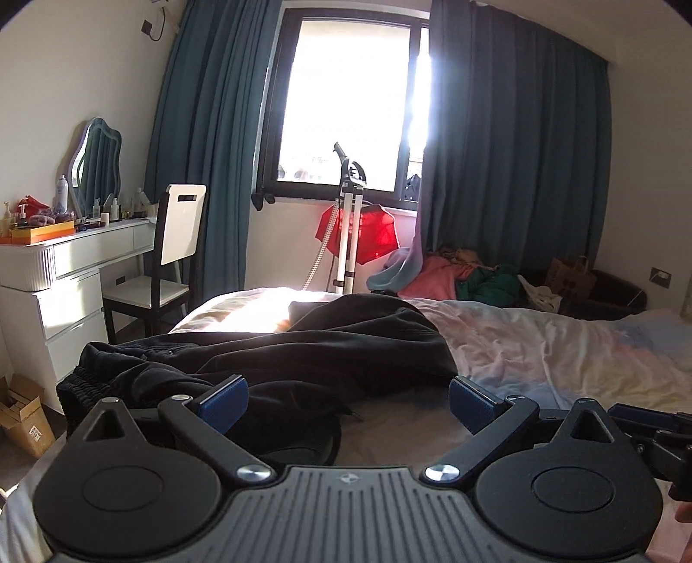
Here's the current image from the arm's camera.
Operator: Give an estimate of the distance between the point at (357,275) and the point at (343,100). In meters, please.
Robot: 1.22
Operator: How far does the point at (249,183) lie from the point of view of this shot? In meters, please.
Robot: 1.88
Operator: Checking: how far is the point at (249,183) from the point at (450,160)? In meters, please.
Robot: 1.24
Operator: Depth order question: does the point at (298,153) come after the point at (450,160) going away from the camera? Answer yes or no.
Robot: Yes
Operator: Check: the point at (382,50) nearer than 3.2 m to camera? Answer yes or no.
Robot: Yes
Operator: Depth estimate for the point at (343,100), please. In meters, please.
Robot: 1.89
